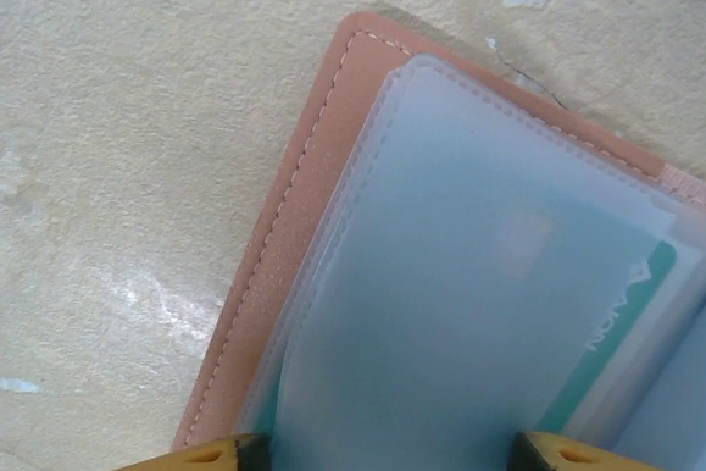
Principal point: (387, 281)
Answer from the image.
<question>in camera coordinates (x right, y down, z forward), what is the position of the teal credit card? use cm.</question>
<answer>[4.4, -0.1, 8.1]</answer>
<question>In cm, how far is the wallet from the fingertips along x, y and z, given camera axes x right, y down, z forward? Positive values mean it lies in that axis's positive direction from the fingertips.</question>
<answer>[1.4, -3.6, -1.3]</answer>
